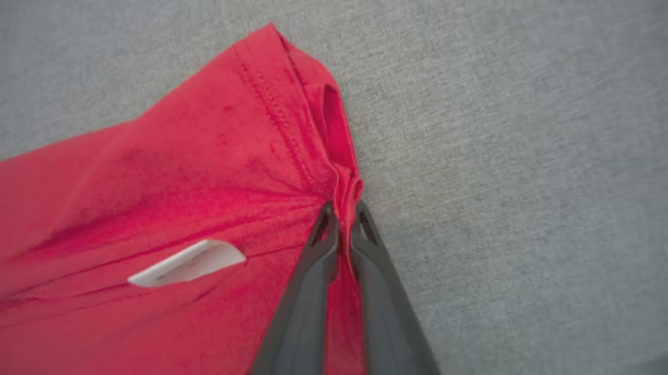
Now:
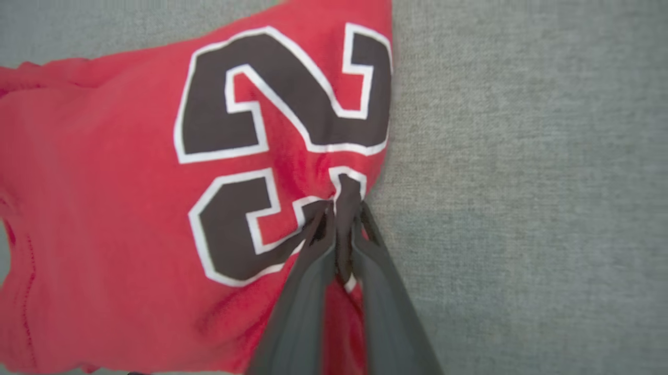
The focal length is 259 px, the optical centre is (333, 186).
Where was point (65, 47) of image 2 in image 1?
out of view
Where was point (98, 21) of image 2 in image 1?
out of view
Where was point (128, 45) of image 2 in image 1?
out of view
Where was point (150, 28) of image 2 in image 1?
out of view
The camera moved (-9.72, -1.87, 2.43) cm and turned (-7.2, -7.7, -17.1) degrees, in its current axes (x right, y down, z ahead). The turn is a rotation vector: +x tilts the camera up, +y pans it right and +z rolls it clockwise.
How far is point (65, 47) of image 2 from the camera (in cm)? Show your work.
Match in image 1: out of view, so can't triangulate
Depth by eye ≈ 15.5 cm
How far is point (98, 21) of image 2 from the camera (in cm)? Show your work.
Match in image 1: out of view, so can't triangulate
Depth by eye ≈ 14.8 cm
